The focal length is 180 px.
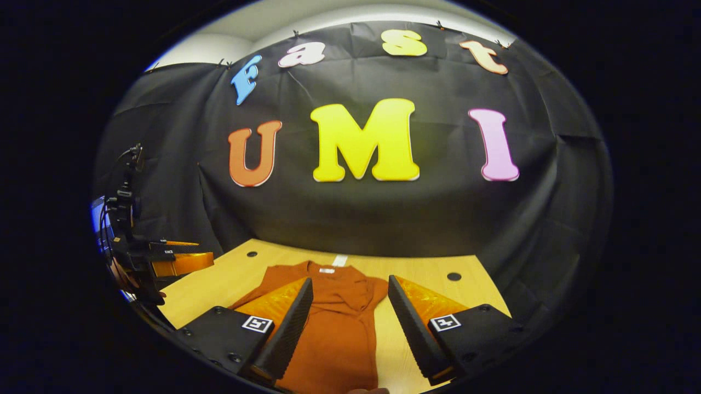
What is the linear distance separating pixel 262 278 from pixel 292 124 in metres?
0.640

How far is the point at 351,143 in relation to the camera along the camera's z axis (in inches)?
21.08

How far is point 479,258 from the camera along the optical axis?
1.838 feet

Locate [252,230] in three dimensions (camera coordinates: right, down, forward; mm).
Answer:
(-503, 164, 782)

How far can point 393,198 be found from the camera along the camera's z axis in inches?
21.46

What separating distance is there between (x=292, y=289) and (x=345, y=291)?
0.381m

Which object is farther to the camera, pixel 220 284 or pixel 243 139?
pixel 243 139

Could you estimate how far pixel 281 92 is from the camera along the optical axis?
0.561 meters

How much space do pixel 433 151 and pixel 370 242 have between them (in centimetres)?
42.6

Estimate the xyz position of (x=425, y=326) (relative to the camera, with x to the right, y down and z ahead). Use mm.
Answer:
(40, 76, 64)

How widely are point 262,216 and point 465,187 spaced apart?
803 millimetres

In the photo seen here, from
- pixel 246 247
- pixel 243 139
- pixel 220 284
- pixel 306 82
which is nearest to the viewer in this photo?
pixel 220 284

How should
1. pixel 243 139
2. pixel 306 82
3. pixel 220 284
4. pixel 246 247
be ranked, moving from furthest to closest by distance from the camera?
pixel 246 247 > pixel 243 139 > pixel 306 82 > pixel 220 284

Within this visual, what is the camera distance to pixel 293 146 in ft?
1.922

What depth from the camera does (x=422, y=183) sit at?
1.682 ft

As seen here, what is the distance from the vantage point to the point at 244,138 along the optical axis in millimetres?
621

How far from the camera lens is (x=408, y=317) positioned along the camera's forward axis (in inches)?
3.24

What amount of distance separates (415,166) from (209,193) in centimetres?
93.5

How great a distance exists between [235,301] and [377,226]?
55.6 cm

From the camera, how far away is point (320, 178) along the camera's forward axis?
1.917 feet

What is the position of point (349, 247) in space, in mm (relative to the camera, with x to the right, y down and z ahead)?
(-5, 203, 671)

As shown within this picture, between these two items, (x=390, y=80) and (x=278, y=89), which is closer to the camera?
(x=390, y=80)

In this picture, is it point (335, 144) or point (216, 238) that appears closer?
point (335, 144)
